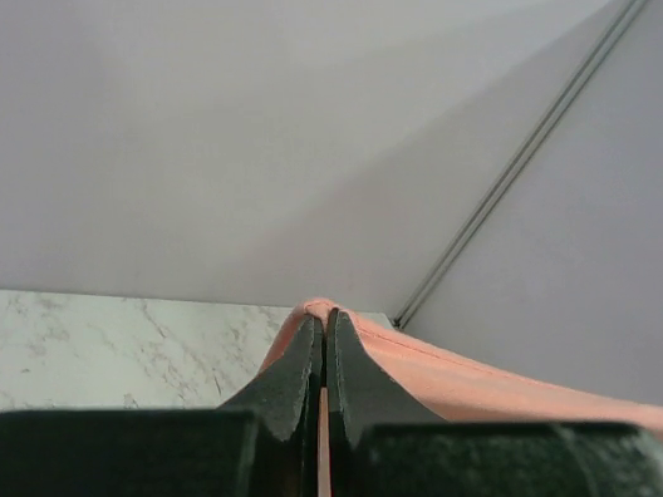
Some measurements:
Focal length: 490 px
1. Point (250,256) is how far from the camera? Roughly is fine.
98 centimeters
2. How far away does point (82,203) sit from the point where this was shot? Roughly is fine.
78 centimeters
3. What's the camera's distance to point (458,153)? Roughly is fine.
102 centimeters
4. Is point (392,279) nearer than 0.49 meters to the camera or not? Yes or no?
no
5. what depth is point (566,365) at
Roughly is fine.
95 centimeters
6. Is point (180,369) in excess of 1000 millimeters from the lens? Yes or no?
no
